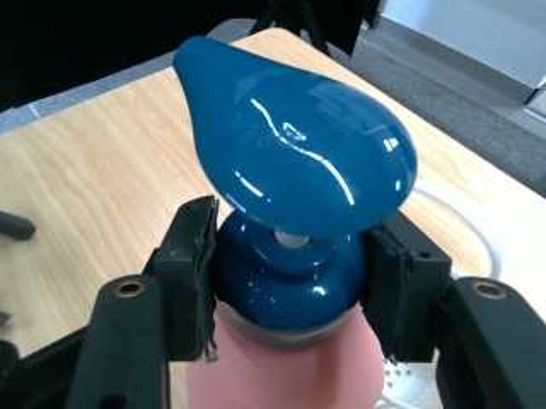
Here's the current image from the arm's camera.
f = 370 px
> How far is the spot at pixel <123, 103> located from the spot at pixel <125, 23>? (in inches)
35.7 in
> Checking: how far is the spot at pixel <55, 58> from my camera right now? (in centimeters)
110.0 cm
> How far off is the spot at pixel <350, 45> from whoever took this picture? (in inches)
54.2 in
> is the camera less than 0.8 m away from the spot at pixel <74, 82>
no
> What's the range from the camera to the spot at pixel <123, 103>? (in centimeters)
46.3 cm
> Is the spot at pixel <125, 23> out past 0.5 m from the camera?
yes
